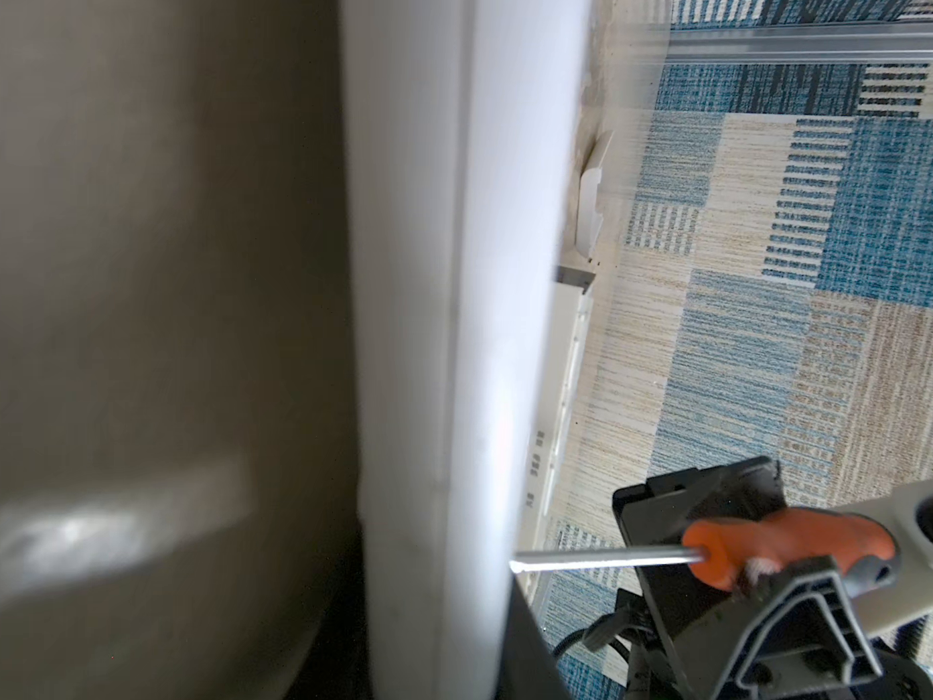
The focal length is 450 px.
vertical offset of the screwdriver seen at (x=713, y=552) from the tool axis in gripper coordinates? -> The up/down move of the end effector in its own frame that lines it up with the screwdriver seen at (x=713, y=552) is 5.9 cm down.
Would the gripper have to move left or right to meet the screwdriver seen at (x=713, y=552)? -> For alignment with the screwdriver seen at (x=713, y=552), the direction of travel is right.
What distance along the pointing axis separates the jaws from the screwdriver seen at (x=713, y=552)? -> Projected onto the approach axis, the distance from the fingertips to the screwdriver seen at (x=713, y=552) comes to 4.1 cm.
